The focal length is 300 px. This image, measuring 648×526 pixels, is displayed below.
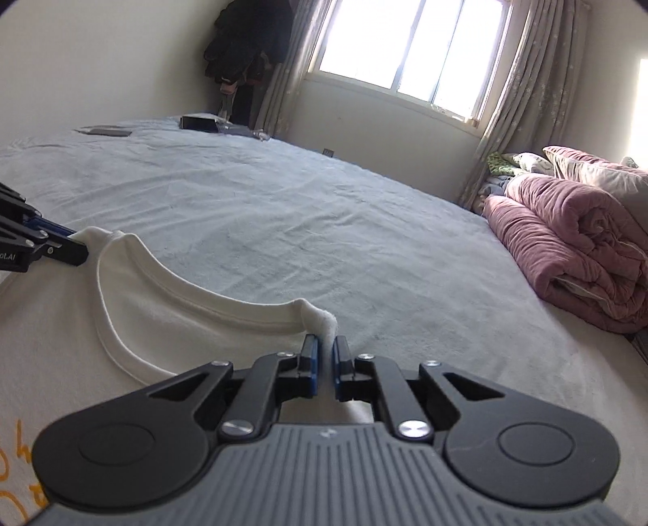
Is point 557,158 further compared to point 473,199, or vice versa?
point 473,199

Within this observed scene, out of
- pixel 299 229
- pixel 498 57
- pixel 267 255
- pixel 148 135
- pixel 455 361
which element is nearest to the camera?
pixel 455 361

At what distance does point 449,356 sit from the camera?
23.1cm

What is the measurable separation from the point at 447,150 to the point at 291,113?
1217 millimetres

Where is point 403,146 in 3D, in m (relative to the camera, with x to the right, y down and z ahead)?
(0.570, -0.905, 2.046)

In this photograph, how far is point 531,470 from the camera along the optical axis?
0.036 meters

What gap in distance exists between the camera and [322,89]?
6.628 feet

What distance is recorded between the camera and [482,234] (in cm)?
52.3

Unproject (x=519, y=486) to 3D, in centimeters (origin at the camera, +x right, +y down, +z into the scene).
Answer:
(3.4, 3.8, 3.4)

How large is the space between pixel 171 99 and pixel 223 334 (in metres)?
2.221

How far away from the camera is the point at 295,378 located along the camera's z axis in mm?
91

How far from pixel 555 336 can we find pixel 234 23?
235.4 cm

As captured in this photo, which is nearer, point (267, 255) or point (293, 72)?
point (267, 255)

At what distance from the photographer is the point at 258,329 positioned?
15.9 cm

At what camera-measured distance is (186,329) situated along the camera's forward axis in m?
0.155

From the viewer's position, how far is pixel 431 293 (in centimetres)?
30.1

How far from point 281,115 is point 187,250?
2170 millimetres

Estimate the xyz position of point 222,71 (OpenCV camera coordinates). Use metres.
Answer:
(-0.742, -1.423, 1.734)

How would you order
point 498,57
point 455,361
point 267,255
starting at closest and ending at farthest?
point 455,361 → point 267,255 → point 498,57

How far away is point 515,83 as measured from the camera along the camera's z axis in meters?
1.435

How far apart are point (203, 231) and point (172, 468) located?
0.256 metres

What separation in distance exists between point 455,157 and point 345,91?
95.0cm

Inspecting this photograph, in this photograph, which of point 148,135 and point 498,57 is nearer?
point 148,135
